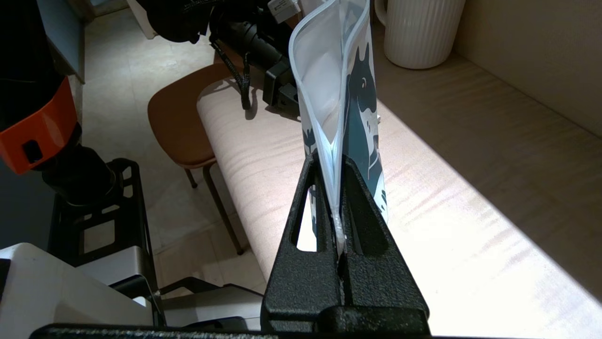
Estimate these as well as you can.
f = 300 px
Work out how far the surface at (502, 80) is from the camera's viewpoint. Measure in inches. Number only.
14.9
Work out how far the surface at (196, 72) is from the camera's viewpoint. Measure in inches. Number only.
41.1
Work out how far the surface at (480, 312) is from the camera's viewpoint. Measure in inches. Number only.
8.7
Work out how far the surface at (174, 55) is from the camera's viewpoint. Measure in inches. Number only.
85.9
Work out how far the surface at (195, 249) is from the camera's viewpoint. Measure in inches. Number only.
45.8
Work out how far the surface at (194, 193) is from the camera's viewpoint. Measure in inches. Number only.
52.9
